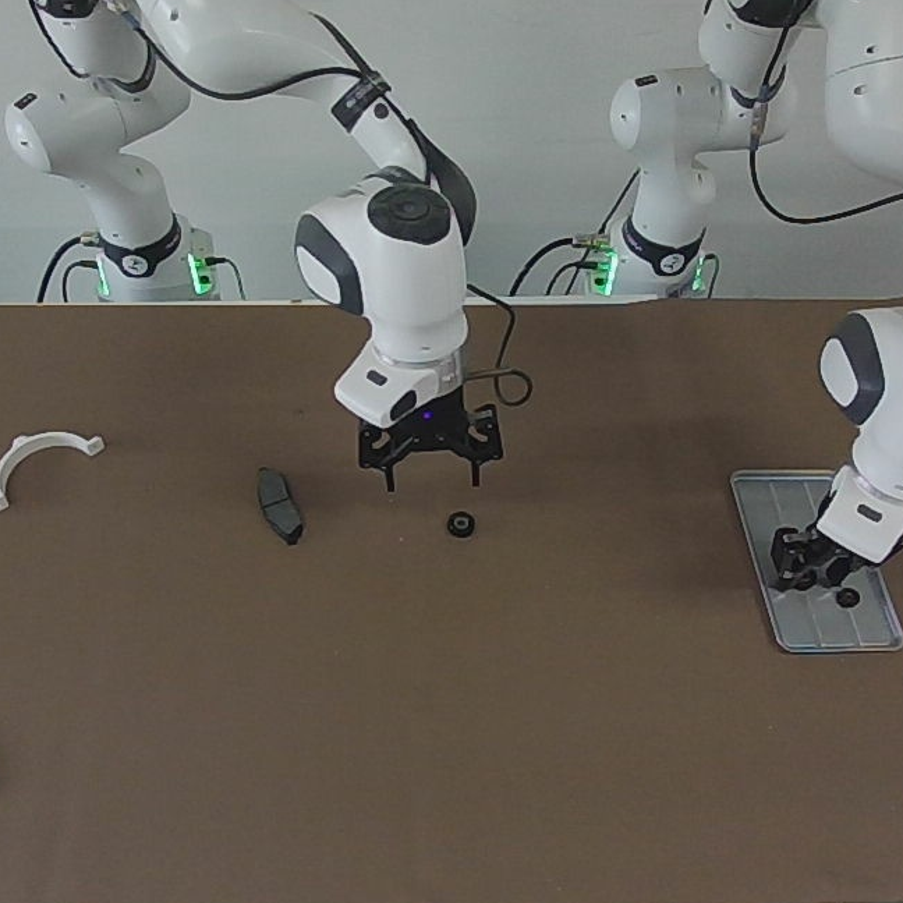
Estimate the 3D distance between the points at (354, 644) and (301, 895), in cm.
25.1
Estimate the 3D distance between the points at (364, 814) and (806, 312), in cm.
93.2
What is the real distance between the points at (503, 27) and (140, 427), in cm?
101.9
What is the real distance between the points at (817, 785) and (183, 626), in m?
0.677
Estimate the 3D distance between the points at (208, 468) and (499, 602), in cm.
39.8
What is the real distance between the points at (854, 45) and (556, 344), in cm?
53.1
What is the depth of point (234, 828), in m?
0.821
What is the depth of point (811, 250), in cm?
203.0
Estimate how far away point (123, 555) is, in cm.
99.5
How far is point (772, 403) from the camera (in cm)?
113.8
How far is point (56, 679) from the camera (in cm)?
90.3
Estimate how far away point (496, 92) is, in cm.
166.5
